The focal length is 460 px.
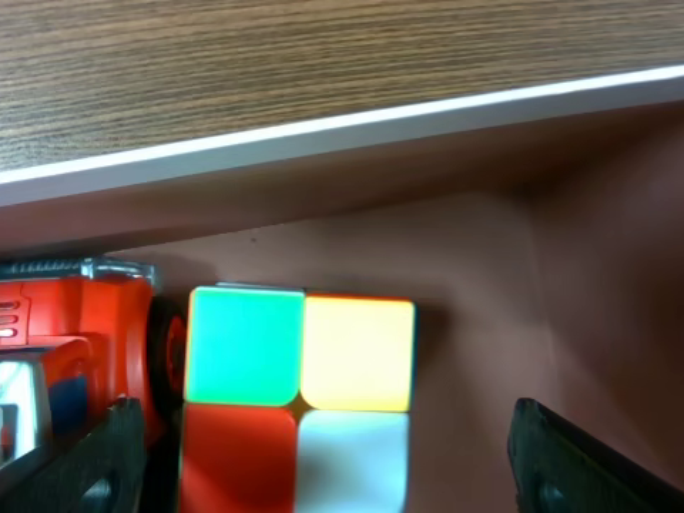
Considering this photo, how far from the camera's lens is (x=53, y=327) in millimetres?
99

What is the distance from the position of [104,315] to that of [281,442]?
5.0 centimetres

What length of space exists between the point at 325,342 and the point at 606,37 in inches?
6.04

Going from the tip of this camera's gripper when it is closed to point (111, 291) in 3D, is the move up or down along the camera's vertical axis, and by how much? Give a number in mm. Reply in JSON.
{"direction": "up", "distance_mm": 26}

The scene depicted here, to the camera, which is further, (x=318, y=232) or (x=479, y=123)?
(x=318, y=232)

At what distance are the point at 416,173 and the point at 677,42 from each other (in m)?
0.134

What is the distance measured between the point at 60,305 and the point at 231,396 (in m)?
0.044

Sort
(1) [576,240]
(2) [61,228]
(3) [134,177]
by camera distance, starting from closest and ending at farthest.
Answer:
(3) [134,177], (2) [61,228], (1) [576,240]

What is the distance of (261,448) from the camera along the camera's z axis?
0.315 ft

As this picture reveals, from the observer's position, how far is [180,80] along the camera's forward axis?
0.502 ft

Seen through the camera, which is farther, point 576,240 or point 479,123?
point 576,240

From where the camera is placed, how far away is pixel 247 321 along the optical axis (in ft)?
0.322

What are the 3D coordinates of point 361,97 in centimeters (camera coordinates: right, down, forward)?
(0.6, -5.4, 15.9)

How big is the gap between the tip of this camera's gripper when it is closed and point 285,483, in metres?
0.016

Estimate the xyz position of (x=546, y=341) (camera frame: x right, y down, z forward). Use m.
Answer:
(0.068, 0.028, 0.156)

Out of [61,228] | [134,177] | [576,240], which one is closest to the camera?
[134,177]

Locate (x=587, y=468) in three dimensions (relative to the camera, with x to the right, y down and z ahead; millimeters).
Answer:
(36, 31, 68)

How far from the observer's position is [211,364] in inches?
3.81

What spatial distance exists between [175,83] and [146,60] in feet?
0.041

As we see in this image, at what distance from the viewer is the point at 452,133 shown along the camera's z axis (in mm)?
79

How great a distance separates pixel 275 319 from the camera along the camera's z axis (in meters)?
0.099

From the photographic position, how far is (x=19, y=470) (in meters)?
0.062

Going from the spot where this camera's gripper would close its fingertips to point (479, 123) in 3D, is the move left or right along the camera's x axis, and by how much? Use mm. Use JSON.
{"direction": "right", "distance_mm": 26}

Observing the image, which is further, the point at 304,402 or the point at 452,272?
the point at 452,272

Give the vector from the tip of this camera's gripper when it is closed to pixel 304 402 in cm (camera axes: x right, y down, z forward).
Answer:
(-0.5, -0.3, 0.3)

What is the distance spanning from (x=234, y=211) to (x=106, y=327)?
4.0 cm

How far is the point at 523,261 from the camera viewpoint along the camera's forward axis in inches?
6.18
